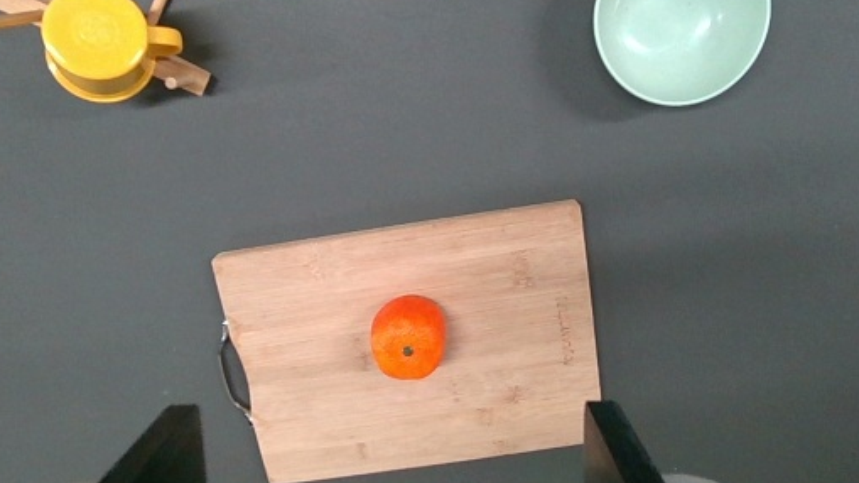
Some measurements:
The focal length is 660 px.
to reach the yellow cup do the jaws go right? True or false?
Answer:
false
How far ahead of the fingertips is the yellow cup, measured along the gripper's pointing direction?
Answer:
about 11.7 inches
Figure out the distance from the fingertips to the orange.
Answer:
about 15.0 inches
